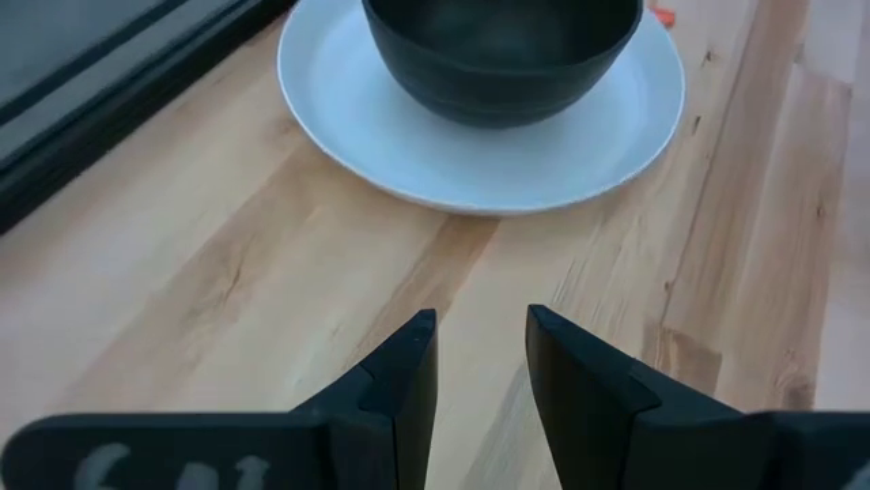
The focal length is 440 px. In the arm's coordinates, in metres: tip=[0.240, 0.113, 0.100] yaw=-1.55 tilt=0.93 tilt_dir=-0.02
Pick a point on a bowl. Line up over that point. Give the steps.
Bowl: at (545, 45)
Where the gripper would land: (450, 419)
Offset right in the image ≈ 0.063 m
Offset up in the image ≈ 0.225 m
Image right, in the arm's axes = (cos(yaw), sin(yaw)) = (cos(-1.55), sin(-1.55)) = (0.021, -1.000)
Image up, in the arm's axes = (-sin(yaw), cos(yaw)) = (1.000, 0.021)
Move = offset right · image right + offset up · image up = 0.063 · (0.021, -1.000) + 0.225 · (1.000, 0.021) = (0.226, -0.058) m
Target = tip + move = (0.240, 0.113) + (0.226, -0.058) = (0.466, 0.055) m
Distance to move = √(0.226² + (-0.058)²) = 0.233 m
Lined up to begin with (within 0.02 m)? 0.233 ≥ 0.02, so no
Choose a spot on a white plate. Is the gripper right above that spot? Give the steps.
White plate: at (518, 170)
Where the gripper would land: (450, 419)
Offset right in the image ≈ 0.041 m
Offset up in the image ≈ 0.137 m
Image right, in the arm's axes = (cos(yaw), sin(yaw)) = (cos(-1.55), sin(-1.55)) = (0.021, -1.000)
Image up, in the arm's axes = (-sin(yaw), cos(yaw)) = (1.000, 0.021)
Move = offset right · image right + offset up · image up = 0.041 · (0.021, -1.000) + 0.137 · (1.000, 0.021) = (0.138, -0.038) m
Target = tip + move = (0.240, 0.113) + (0.138, -0.038) = (0.378, 0.075) m
Distance to move = √(0.138² + (-0.038)²) = 0.143 m
Lined up (within 0.02 m)? 0.143 ≥ 0.02, so no
